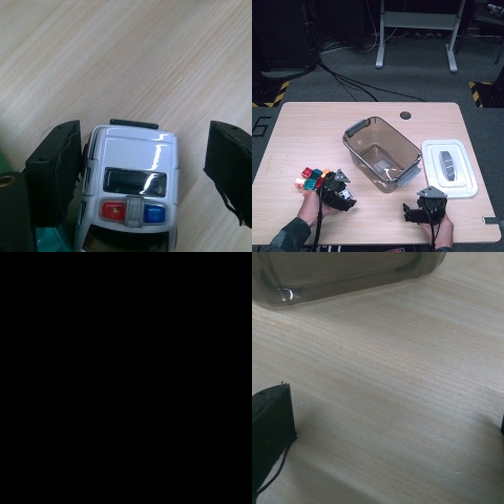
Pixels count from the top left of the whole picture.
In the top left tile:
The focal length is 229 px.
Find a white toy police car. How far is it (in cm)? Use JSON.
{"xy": [130, 177], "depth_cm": 7.7}
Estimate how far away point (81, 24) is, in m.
0.132
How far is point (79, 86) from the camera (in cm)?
12.4
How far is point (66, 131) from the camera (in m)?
0.085
